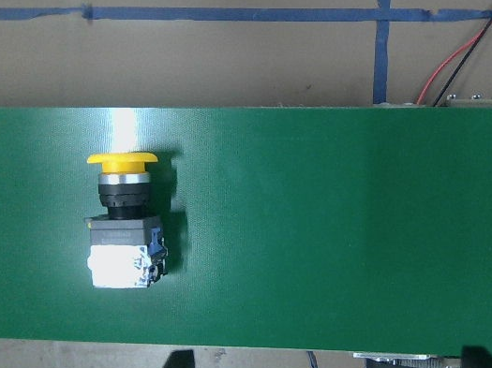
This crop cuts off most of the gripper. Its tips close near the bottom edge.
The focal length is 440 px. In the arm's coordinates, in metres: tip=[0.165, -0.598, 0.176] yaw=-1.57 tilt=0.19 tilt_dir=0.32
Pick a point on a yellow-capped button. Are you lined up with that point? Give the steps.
Yellow-capped button: at (115, 163)
Spot straight below the gripper: (324, 307)
Error right in the image ≈ -0.119 m
Error up in the image ≈ 0.088 m
Image right, in the arm's axes = (cos(yaw), sin(yaw)) = (cos(-1.57), sin(-1.57)) = (0.001, -1.000)
Image up, in the arm's axes = (-sin(yaw), cos(yaw)) = (1.000, 0.001)
Move = error right × image right + error up × image up = -0.119 × (0.001, -1.000) + 0.088 × (1.000, 0.001) = (0.088, 0.119) m
New position = tip + move = (0.165, -0.598) + (0.088, 0.119) = (0.253, -0.479) m
Length of the move = √(0.088² + 0.119²) = 0.148 m
Lined up (within 0.02 m)? 0.148 ≥ 0.02, so no
